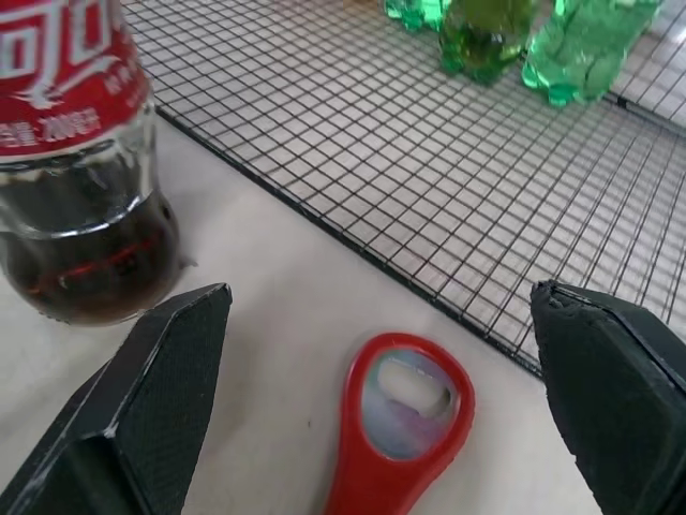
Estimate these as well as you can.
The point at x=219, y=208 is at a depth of 189 millimetres.
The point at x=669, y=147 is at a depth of 304 millimetres.
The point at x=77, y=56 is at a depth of 88 millimetres.
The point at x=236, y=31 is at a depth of 286 millimetres.
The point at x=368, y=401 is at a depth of 144 millimetres.
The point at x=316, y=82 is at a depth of 265 millimetres.
